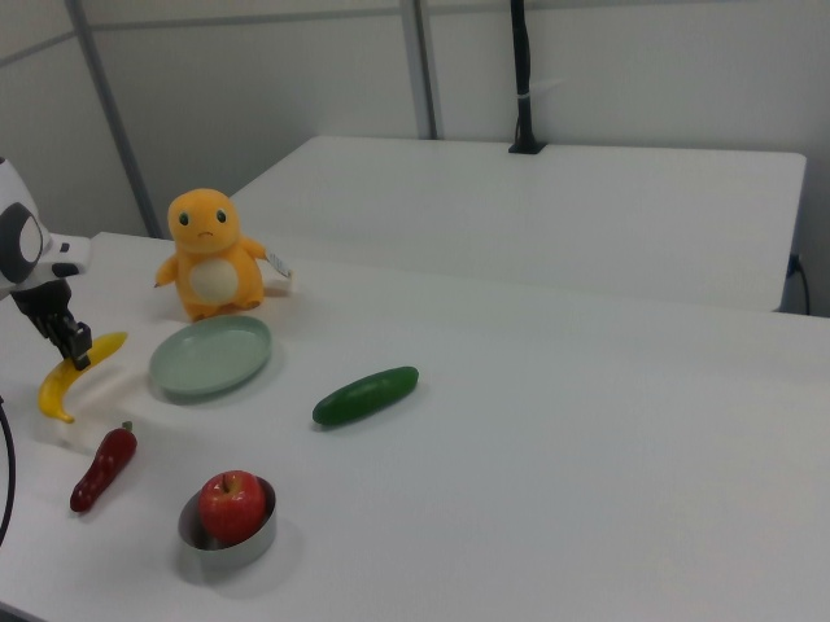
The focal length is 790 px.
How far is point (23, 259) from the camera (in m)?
0.976
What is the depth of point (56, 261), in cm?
107.7
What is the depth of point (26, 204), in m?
1.037
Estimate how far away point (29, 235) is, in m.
0.995
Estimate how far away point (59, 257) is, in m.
1.082
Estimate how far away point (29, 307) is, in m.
1.112
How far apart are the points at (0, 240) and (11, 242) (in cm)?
1.2
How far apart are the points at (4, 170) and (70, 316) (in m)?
0.240
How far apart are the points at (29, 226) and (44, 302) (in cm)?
15.5
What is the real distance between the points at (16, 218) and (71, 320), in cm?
21.4
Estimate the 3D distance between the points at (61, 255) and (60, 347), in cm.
19.7
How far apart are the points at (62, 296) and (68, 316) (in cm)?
3.5
